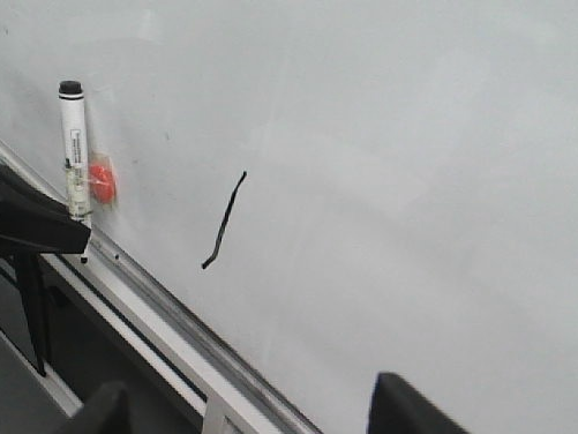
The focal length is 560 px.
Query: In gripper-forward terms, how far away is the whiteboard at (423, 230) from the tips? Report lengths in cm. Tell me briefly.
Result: Still 12.2cm.
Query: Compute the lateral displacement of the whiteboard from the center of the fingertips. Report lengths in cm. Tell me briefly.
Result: Should be 7.0cm to the right.
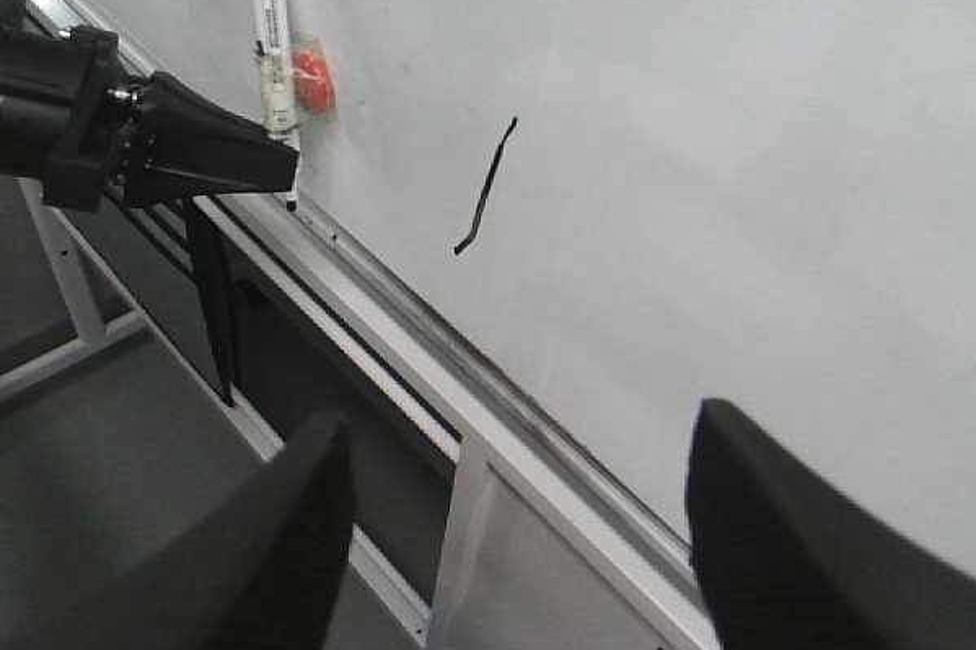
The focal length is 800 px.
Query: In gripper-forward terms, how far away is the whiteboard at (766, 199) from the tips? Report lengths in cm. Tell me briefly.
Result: Still 12.2cm.
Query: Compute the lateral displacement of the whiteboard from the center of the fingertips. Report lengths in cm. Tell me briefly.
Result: Should be 7.0cm to the right.
